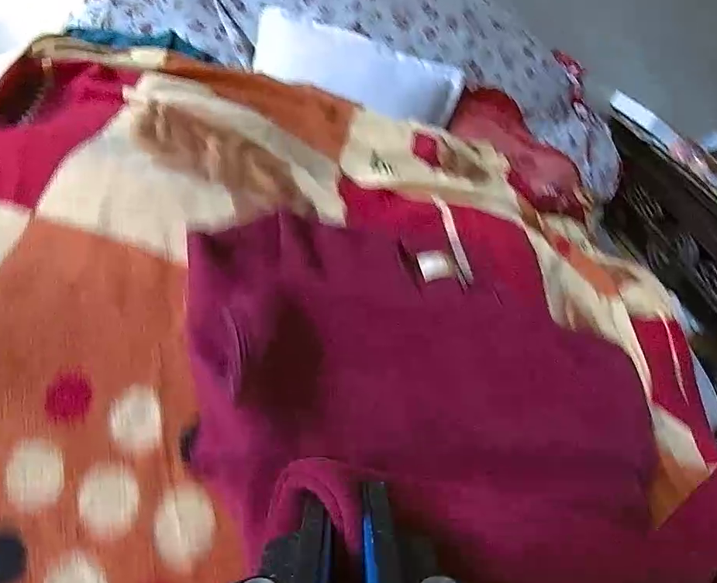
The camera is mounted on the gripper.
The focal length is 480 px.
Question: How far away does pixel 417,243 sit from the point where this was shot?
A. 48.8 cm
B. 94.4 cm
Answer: A

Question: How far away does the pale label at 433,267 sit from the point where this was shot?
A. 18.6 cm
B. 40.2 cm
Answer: B

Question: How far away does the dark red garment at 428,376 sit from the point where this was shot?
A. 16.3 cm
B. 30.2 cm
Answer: B

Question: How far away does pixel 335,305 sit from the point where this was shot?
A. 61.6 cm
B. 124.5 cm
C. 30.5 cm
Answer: C

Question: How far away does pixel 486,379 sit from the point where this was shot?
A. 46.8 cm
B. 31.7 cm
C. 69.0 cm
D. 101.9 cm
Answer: B

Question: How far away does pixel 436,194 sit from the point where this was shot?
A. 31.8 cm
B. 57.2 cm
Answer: B

